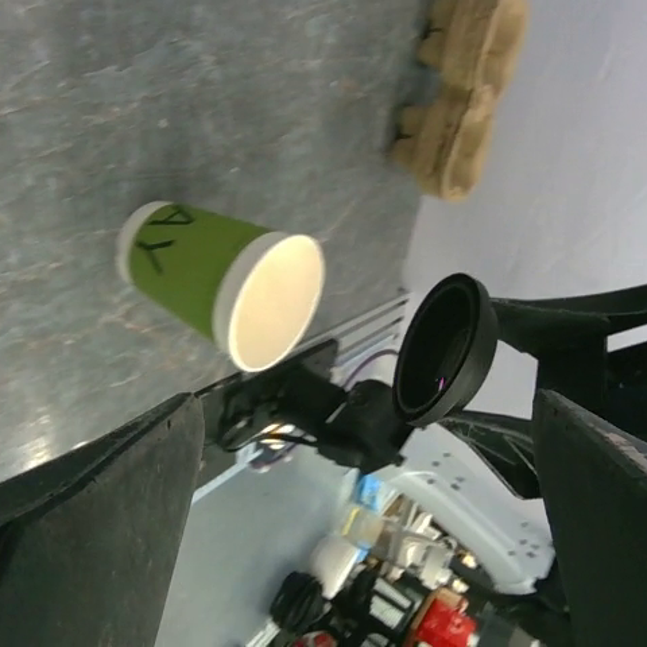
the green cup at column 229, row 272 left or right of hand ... Left
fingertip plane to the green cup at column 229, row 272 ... 146 mm
